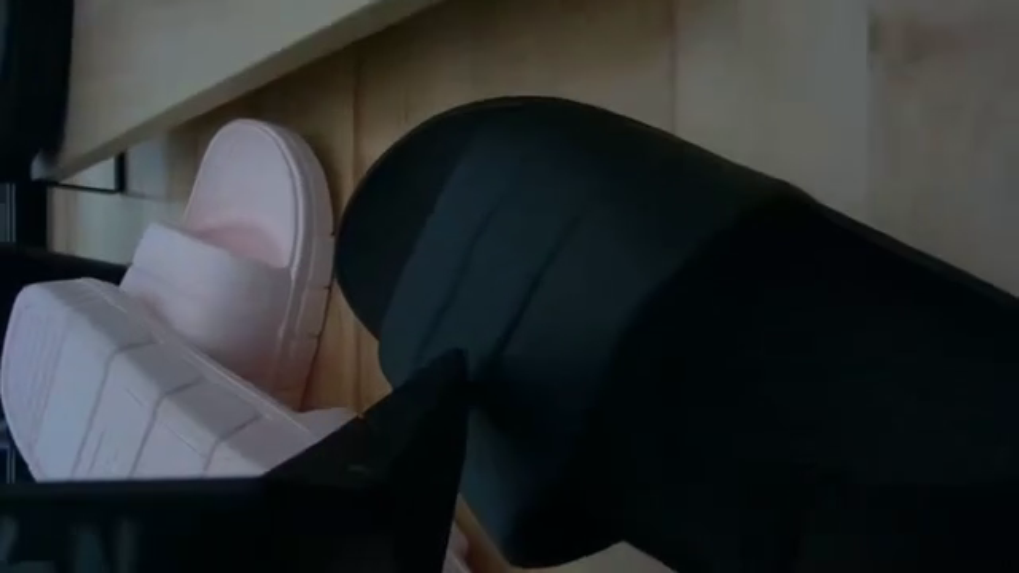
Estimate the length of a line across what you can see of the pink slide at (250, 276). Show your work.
Actual span: about 8.7 cm
Opposite edges: (202, 349), (321, 170)
Span in pixels = sqrt((321 - 202)^2 + (349 - 170)^2) = 215 px
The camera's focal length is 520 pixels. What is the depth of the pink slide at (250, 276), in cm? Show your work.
Distance = focal length * actual span / span in pixels = 520 * 8.7 / 215 = 21.0 cm
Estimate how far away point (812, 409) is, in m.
0.09
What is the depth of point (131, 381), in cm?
17.4
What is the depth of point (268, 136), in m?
0.21
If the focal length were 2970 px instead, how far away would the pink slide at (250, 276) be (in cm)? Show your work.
Distance = focal length * actual span / span in pixels = 2970 * 8.7 / 215 = 120.2 cm
